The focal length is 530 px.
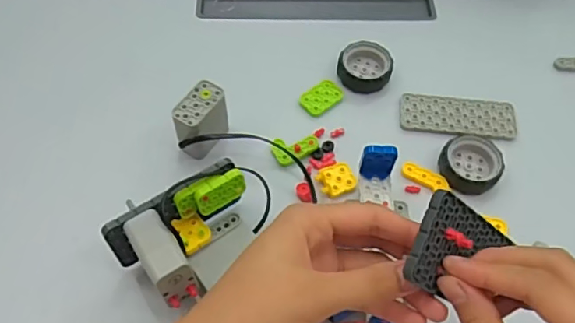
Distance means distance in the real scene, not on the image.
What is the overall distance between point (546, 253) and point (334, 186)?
7.43 inches

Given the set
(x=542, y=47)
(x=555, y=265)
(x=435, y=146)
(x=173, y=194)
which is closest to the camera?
(x=555, y=265)

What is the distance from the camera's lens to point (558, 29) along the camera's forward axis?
526 mm

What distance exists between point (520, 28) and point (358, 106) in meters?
0.198

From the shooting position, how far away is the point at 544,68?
20.15 inches

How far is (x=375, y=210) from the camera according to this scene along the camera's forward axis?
290 mm

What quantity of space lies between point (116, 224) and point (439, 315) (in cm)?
21.1

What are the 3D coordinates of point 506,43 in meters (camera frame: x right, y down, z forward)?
(0.218, -0.118, 0.525)

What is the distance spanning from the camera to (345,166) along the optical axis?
0.437 m

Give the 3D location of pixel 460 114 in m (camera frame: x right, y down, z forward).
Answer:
(0.154, -0.042, 0.469)

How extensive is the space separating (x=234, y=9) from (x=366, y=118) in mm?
190

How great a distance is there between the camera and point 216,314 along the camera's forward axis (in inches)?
10.22

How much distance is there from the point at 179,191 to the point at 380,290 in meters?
0.159

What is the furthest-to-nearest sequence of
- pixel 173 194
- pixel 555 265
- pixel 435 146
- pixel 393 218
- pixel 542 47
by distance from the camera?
pixel 542 47
pixel 435 146
pixel 173 194
pixel 393 218
pixel 555 265

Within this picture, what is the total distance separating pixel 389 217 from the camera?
0.291 m

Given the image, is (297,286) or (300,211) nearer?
(297,286)

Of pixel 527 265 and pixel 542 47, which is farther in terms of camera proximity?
pixel 542 47

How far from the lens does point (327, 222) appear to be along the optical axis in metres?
0.285

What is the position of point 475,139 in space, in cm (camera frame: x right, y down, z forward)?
(15.7, -1.8, 43.9)

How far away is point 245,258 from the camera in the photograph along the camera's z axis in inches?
10.83

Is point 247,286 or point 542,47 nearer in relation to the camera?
point 247,286

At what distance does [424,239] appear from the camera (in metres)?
0.263

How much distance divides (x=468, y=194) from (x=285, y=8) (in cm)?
27.0
